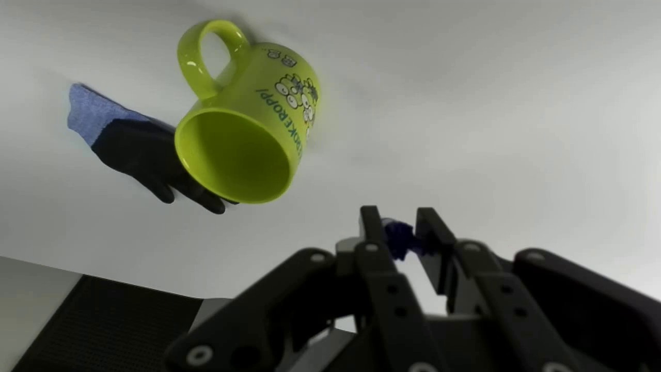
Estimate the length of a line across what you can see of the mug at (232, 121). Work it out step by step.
True size ≈ 12.3 cm
Edges: (209, 189), (260, 43)
Apparent size = √((260 - 209)² + (189 - 43)²) = 155 px
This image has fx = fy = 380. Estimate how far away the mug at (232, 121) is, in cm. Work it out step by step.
Distance = focal length × true size / apparent size = 380 × 12.3 / 155 = 30.2 cm
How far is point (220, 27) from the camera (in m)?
0.270
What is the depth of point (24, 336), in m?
1.010
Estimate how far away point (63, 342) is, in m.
1.015
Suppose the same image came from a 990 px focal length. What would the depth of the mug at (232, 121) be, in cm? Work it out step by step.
Distance = focal length × true size / apparent size = 990 × 12.3 / 155 = 78.6 cm
